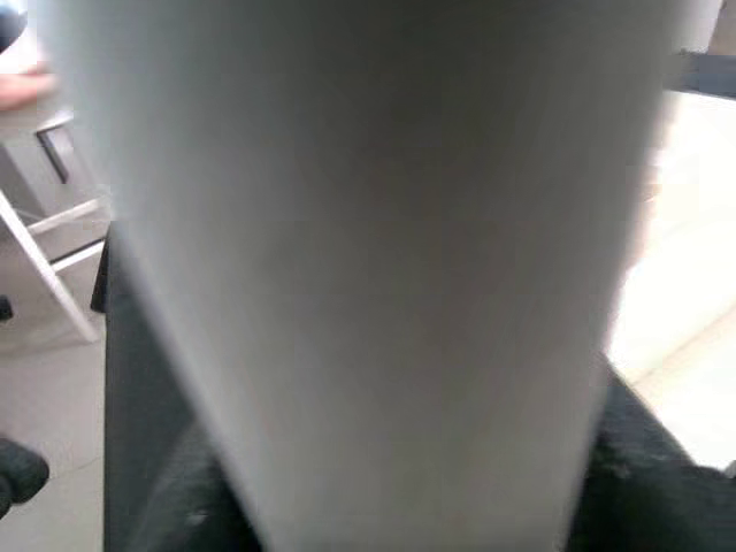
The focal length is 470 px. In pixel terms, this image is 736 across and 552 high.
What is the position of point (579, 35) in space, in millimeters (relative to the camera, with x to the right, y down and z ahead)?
(18, -20, 39)

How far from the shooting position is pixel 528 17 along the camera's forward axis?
4.0 cm

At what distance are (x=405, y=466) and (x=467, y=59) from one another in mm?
47

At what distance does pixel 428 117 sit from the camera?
41mm

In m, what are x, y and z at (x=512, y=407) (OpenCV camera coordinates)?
(0.017, 0.016, 0.054)

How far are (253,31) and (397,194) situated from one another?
0.019 m

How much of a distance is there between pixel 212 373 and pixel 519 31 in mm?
51

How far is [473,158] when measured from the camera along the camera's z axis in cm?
4.2

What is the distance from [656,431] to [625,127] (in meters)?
0.048

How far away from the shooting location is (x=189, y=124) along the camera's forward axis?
43 mm

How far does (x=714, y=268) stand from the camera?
26.4 cm

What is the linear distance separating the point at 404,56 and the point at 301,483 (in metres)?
0.054

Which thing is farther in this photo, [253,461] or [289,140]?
[253,461]

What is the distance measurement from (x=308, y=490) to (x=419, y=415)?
0.021m

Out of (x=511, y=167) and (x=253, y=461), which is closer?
(x=511, y=167)

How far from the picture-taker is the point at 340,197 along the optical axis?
45 millimetres

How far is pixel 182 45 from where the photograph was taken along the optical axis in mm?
40

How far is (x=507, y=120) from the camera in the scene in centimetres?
4.1

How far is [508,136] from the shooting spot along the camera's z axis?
42 millimetres

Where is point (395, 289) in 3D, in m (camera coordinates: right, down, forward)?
(0.003, 0.002, 0.048)
